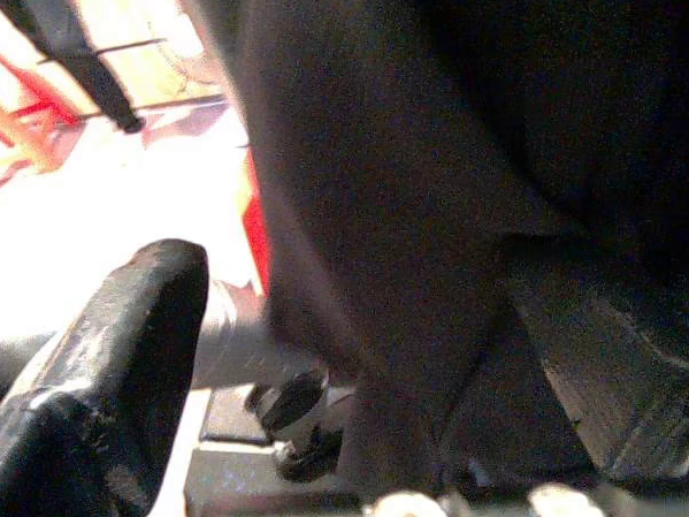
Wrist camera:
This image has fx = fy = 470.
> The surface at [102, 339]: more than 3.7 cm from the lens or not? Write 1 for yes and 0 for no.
1
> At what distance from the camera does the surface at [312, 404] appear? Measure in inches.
23.1 in
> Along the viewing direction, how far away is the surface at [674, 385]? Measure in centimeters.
5.7 cm
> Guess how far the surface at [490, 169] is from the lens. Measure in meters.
0.078 m
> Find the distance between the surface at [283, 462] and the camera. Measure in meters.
0.654 m
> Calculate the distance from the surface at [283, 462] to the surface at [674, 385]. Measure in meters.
0.668 m
